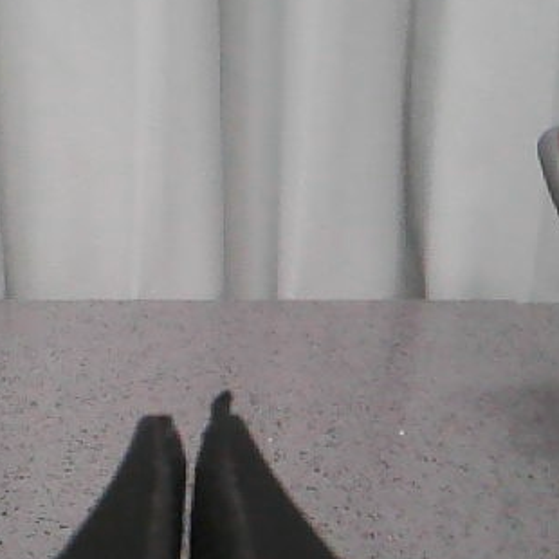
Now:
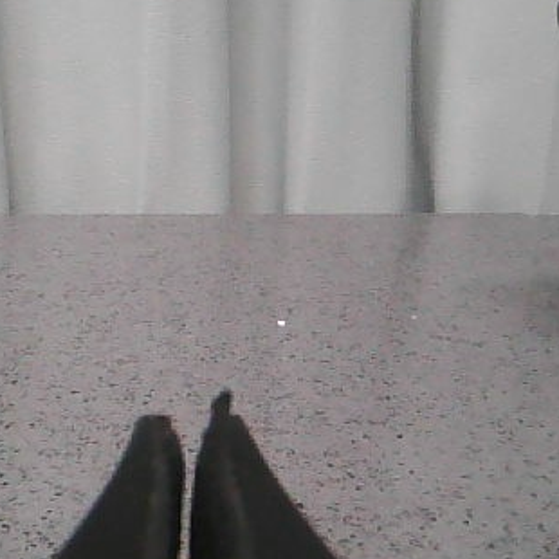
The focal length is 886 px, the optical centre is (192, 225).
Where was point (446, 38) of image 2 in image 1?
[437, 130]
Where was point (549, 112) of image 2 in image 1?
[538, 203]
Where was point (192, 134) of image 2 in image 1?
[185, 223]
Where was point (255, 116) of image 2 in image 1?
[248, 203]
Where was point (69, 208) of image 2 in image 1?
[64, 291]
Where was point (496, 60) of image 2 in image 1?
[487, 152]
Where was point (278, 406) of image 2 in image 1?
hidden
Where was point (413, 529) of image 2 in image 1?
out of view
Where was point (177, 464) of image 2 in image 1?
on the gripper
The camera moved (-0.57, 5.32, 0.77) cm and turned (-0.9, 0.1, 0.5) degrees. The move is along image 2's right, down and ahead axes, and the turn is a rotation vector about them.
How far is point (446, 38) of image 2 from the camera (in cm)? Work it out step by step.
In image 1: (437, 130)
Lens distortion: small
With the camera's turn undone = (437, 130) rotated by (0.9, -0.1, -0.5) degrees = (435, 114)
Disparity in y = 114 − 38 = 76 px
Pixels from centre = 114 − 225 = -111 px
Depth = (focal length × move down − pixels from centre × move ahead) ÷ disparity = (886 × 5.32 − (-111) × 0.77) ÷ 76 = (4713.52 − (-85.47)) ÷ 76 = 4798.99 ÷ 76 = 63.1 cm
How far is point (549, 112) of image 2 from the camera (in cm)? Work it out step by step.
In image 1: (538, 203)
Lens distortion: small
With the camera's turn undone = (538, 203) rotated by (0.9, -0.1, -0.5) degrees = (536, 186)
Disparity in y = 186 − 112 = 74 px
Pixels from centre = 186 − 225 = -39 px
Depth = (focal length × move down − pixels from centre × move ahead) ÷ disparity = (886 × 5.32 − (-39) × 0.77) ÷ 74 = (4713.52 − (-30.03)) ÷ 74 = 4743.55 ÷ 74 = 64.1 cm
